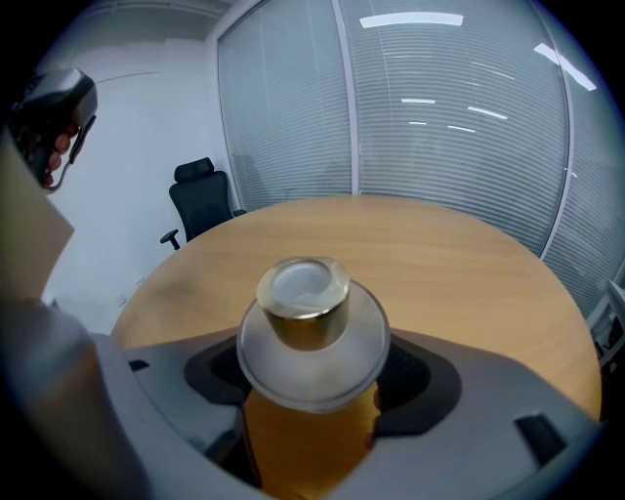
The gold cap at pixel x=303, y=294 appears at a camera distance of 7 cm.
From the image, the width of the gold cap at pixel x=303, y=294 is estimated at 4 cm.
